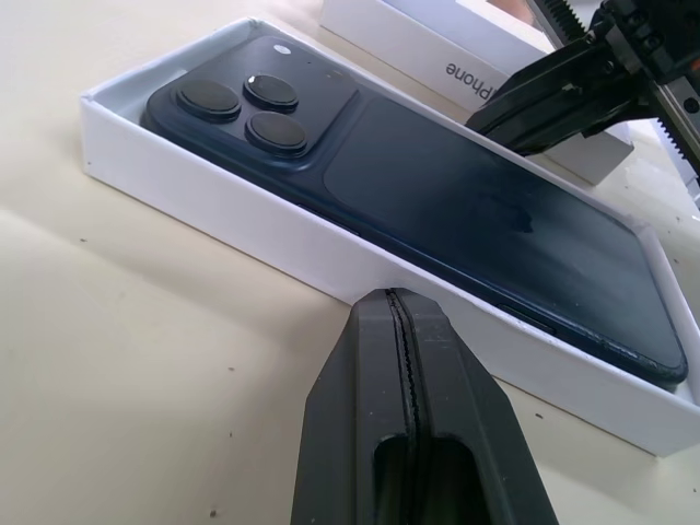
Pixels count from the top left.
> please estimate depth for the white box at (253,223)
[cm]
9.9
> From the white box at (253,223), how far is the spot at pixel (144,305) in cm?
2.9
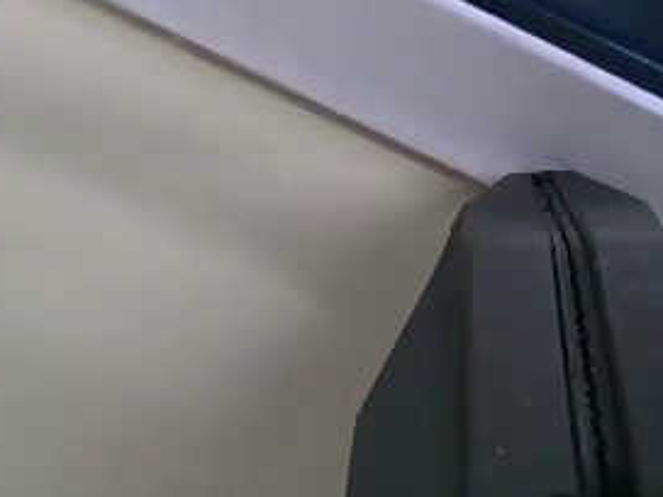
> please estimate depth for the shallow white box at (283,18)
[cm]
9.7
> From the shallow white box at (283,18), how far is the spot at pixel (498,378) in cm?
4.9
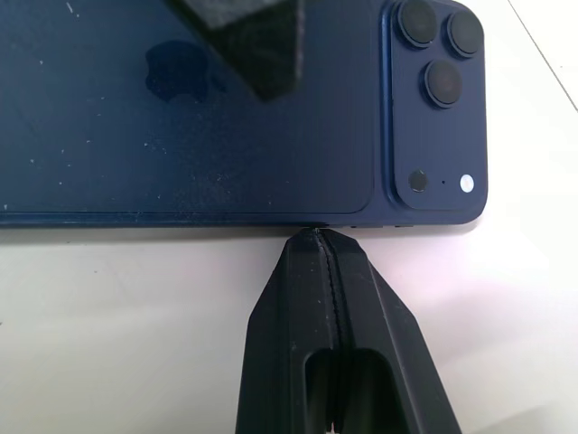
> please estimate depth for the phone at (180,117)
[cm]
8.6
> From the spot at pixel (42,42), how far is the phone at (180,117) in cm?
3.3
